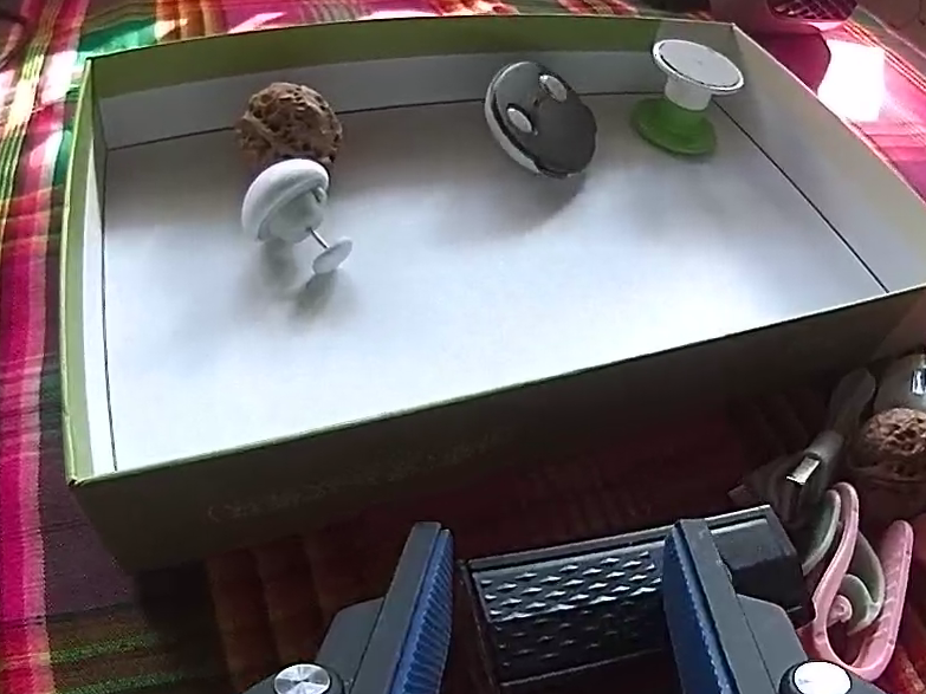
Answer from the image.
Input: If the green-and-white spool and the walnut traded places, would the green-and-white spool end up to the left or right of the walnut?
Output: Left
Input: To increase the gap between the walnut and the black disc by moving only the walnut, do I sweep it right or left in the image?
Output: Left
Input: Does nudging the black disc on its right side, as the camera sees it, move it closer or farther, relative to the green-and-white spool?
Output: Farther
